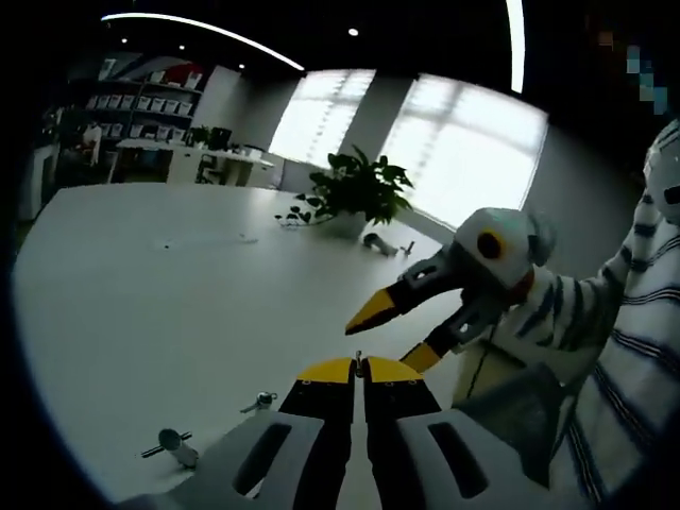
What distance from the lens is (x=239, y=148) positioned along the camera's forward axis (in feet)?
9.91

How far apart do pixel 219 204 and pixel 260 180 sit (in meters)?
2.51

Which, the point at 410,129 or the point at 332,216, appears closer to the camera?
the point at 332,216

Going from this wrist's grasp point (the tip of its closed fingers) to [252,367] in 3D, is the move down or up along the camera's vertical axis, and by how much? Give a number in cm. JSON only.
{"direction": "down", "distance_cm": 7.6}

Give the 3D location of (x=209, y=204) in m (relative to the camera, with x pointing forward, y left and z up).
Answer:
(0.660, 0.513, 0.197)

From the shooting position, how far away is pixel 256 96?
386.6 cm

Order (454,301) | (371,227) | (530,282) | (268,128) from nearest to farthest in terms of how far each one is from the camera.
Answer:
1. (530,282)
2. (454,301)
3. (371,227)
4. (268,128)

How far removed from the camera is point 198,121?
319.7 centimetres

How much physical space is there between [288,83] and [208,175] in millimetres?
2435

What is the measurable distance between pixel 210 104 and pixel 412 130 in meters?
4.25

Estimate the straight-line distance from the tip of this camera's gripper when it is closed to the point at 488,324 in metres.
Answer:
0.12

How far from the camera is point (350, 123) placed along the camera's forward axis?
2689 mm

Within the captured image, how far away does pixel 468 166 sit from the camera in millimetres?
2088

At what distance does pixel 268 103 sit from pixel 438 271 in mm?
5179

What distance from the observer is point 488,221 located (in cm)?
15.6

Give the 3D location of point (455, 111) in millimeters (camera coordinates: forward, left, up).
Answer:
(2030, -1178, 1753)

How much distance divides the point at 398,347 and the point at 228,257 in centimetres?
39.5

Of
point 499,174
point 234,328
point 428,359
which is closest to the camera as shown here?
point 428,359

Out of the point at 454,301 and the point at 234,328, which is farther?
the point at 454,301

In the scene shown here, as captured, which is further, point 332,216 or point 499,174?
point 499,174

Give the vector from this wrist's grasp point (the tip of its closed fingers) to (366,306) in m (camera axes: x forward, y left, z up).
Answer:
(0.078, -0.006, 0.018)

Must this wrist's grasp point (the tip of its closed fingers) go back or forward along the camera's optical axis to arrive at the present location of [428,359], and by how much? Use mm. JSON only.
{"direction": "forward", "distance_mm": 45}

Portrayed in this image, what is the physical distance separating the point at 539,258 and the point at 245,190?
1.18 m

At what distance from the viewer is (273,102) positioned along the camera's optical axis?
359.0 centimetres

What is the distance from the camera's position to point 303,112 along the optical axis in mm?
3241

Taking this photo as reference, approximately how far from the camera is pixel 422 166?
2.35 m

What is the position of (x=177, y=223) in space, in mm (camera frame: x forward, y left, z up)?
(452, 465, 96)
